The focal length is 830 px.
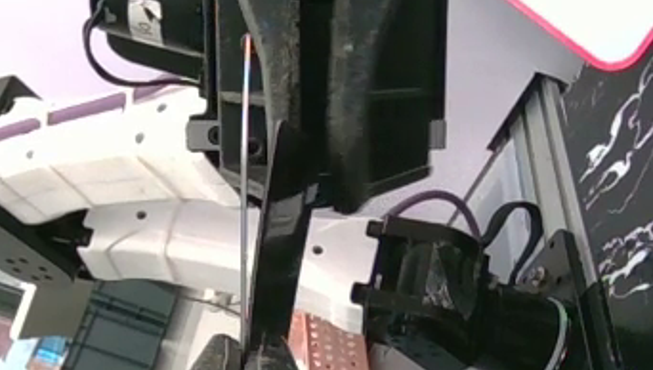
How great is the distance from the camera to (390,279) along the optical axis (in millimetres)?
523

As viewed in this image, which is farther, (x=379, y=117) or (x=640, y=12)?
(x=640, y=12)

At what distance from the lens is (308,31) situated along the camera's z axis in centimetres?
21.1

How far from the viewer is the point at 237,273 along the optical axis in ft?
1.734

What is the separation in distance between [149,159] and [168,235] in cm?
11.5

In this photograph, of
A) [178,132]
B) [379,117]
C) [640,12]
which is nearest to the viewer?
[379,117]

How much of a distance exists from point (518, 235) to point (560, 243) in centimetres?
9.8

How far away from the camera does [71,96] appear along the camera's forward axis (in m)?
0.848

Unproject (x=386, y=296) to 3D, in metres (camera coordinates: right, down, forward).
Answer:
(0.037, 0.070, 0.513)

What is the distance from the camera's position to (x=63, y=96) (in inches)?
33.42

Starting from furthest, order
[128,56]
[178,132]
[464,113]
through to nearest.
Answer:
[464,113] > [178,132] > [128,56]

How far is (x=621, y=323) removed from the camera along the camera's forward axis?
513 millimetres

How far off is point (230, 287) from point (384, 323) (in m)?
0.104

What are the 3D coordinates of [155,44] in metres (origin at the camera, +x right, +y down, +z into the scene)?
(-0.069, -0.056, 0.334)

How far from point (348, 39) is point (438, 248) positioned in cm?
34.0

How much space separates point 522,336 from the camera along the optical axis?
1.777 feet

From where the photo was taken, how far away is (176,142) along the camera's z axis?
40.9 centimetres

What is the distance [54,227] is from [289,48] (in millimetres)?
370

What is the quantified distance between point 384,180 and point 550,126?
0.550 metres

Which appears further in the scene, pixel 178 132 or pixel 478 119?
pixel 478 119

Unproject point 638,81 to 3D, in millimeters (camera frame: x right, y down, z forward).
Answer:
(224, -74, 615)

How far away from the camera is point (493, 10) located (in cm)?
76.1

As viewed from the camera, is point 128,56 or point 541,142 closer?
point 128,56
